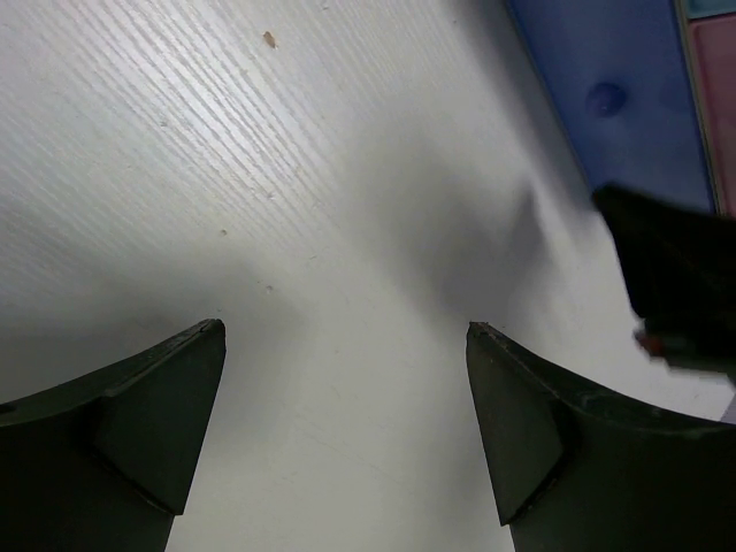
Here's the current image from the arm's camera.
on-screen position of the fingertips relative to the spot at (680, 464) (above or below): above
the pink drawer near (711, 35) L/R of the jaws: right
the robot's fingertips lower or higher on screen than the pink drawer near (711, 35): lower
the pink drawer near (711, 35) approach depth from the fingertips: 114 millimetres
